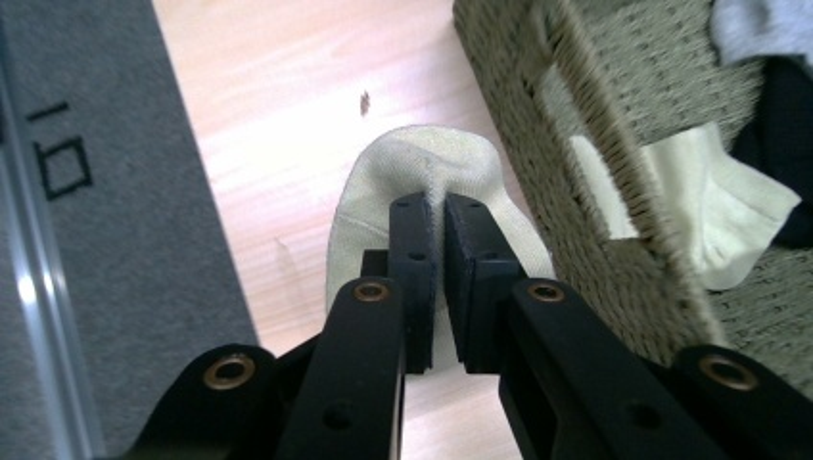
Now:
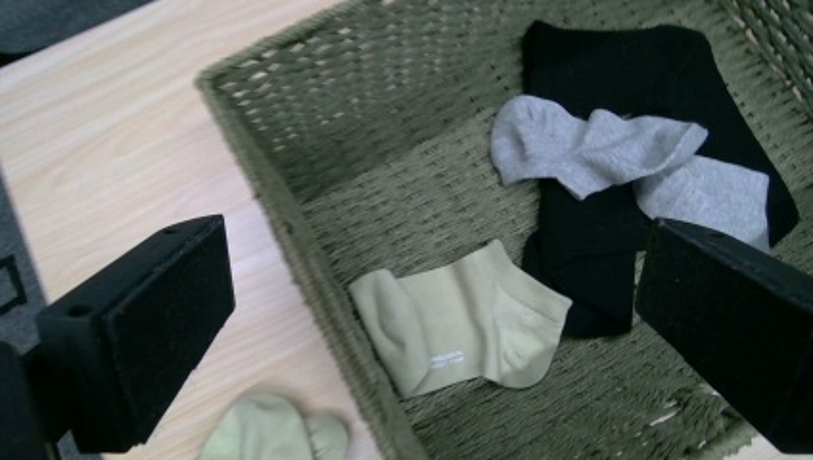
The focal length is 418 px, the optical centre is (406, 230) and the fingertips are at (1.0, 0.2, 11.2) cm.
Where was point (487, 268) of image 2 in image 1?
[702, 151]
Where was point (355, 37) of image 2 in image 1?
out of view
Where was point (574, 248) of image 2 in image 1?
[806, 142]
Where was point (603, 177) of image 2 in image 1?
out of view
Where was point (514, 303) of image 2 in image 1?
[724, 195]
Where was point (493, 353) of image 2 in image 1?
[699, 244]
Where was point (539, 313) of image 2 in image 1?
[755, 209]
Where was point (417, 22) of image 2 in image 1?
out of view
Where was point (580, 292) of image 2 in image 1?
[806, 193]
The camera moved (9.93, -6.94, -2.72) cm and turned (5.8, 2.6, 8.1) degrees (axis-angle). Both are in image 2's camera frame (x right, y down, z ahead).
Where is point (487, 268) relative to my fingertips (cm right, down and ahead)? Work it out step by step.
In image 1: (702, 151)
Lens distortion: small
With the camera's turn undone = (702, 151) rotated by (-5.8, -2.6, -8.1) degrees = (659, 158)
Disparity in x = 659 - 487 = 172 px
Pixels from centre = 659 - 406 = 253 px
Depth = (focal length * move right - pixels from centre * move ahead) / disparity = (418 * 9.93 - 253 * (-2.72)) / 172 = (4150.74 - (-688.16)) / 172 = 4838.9 / 172 = 28.1 cm
Right of the camera = (x - centre x) * depth / focal length = (487 - 406) * 28.1 / 418 = 5.4 cm
Down from the camera = (y - centre y) * depth / focal length = (268 - 230) * 28.1 / 418 = 2.6 cm
Offset = (right, down, depth) - fingertips = (5.4, 2.6, 28.1) - (1.0, 0.2, 11.2) = (4.4, 2.4, 16.9) cm
Is that point where the fingertips would close? no
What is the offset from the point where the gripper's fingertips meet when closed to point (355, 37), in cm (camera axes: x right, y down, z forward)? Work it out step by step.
In image 1: out of view, so can't triangulate
Depth ≈ 23.2 cm
Right of the camera = (x - centre x) * depth / focal length = (355 - 406) * 23.2 / 418 = -2.8 cm
Down from the camera = (y - centre y) * depth / focal length = (37 - 230) * 23.2 / 418 = -10.7 cm
Offset = (right, down, depth) - fingertips = (-2.8, -10.7, 23.2) - (1.0, 0.2, 11.2) = (-3.8, -10.9, 12.0) cm
Is that point where the fingertips would close? no
